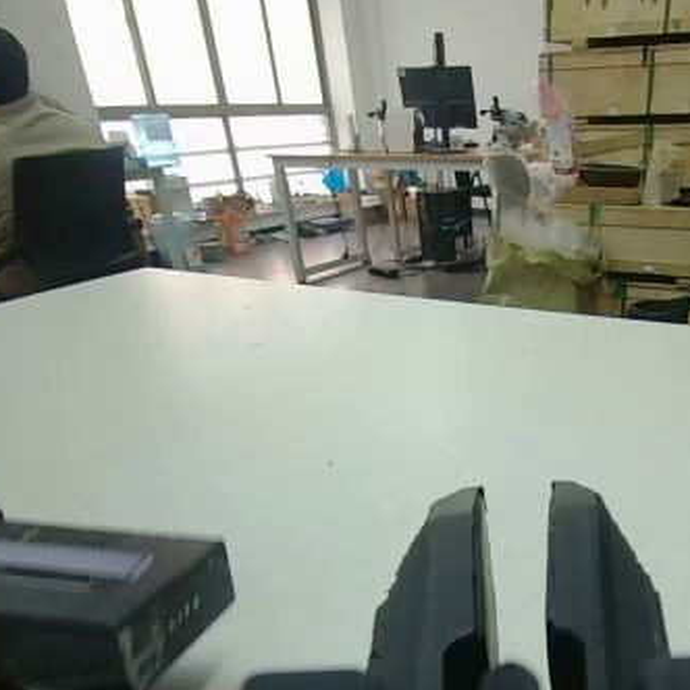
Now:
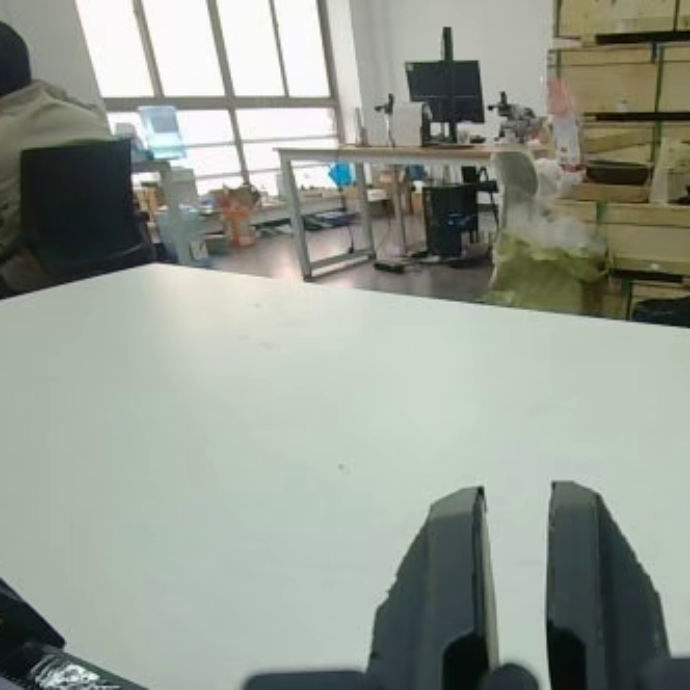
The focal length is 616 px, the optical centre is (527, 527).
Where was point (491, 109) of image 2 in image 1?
[484, 113]
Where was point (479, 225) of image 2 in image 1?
[473, 229]
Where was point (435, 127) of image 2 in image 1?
[428, 133]
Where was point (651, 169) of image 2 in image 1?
[644, 171]
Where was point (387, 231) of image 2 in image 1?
[381, 237]
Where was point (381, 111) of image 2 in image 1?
[374, 117]
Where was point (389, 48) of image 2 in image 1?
[382, 55]
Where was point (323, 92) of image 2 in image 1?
[316, 99]
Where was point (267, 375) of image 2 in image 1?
[258, 374]
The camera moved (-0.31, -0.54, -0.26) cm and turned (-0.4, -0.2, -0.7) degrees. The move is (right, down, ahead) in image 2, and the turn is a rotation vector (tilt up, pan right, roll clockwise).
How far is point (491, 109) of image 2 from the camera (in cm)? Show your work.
Match in image 1: (484, 113)
Lens distortion: small
With the camera's turn undone = (484, 113) rotated by (0.4, 0.2, 0.7) degrees = (491, 106)
Shift in y = 106 − 109 = -3 px, too small to triangulate
Depth by eye ≈ 386.9 cm
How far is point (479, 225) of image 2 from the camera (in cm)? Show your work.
Match in image 1: (473, 229)
Lens distortion: small
With the camera's turn undone = (473, 229) rotated by (0.4, 0.2, 0.7) degrees = (479, 223)
Shift in y = 223 − 225 = -2 px, too small to triangulate
Depth by eye ≈ 435.3 cm
